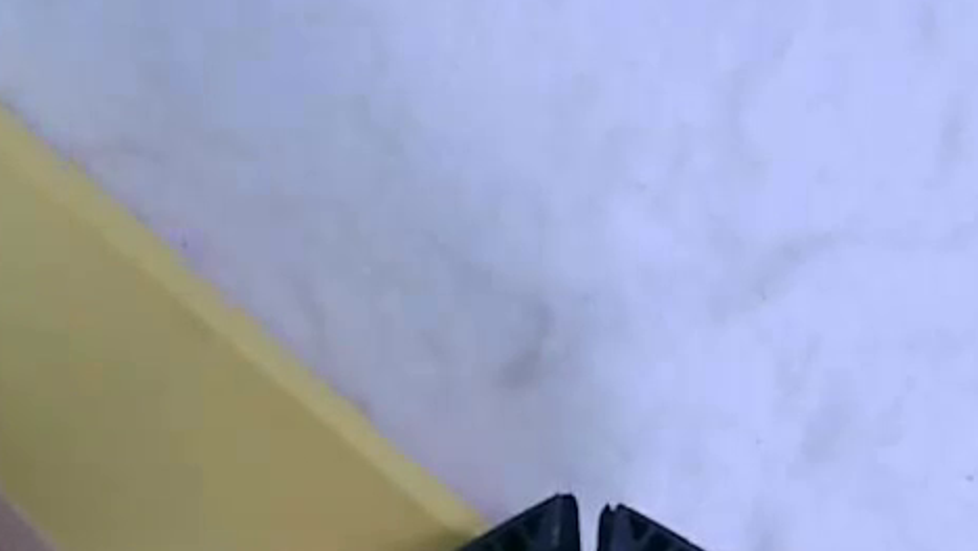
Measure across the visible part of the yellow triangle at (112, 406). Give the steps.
Physical size ≈ 3.9 cm
Edges: (22, 510), (212, 292)
Size in pixels = sqrt((212 - 22)^2 + (510 - 292)^2) = 289 px
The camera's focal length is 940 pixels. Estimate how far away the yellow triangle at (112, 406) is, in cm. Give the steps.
Depth = focal length * physical size / size in pixels = 940 * 3.9 / 289 = 12.7 cm
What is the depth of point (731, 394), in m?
0.134
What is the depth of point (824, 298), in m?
0.132
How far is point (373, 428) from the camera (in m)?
0.133
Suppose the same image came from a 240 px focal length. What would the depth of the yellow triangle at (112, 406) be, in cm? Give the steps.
Depth = focal length * physical size / size in pixels = 240 * 3.9 / 289 = 3.2 cm
